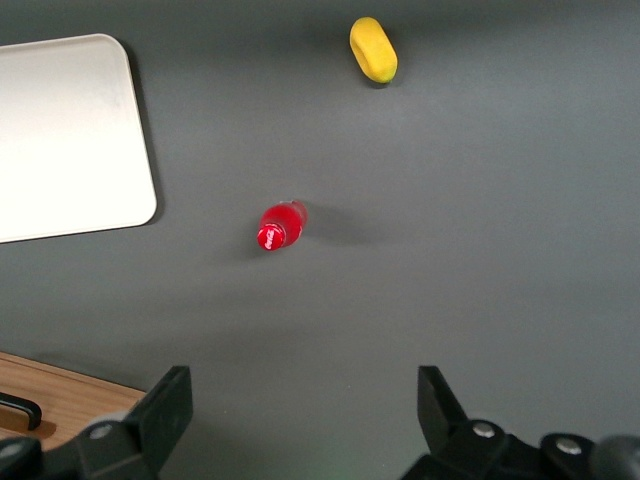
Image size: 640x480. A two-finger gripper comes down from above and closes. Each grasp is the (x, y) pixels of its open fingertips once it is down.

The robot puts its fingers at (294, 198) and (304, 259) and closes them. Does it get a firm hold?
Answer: No

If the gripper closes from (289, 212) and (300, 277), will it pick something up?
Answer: No

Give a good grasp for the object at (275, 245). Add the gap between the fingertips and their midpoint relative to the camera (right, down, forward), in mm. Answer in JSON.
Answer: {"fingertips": [[274, 200], [283, 261]], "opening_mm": 70, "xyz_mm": [-51, -10, 432]}

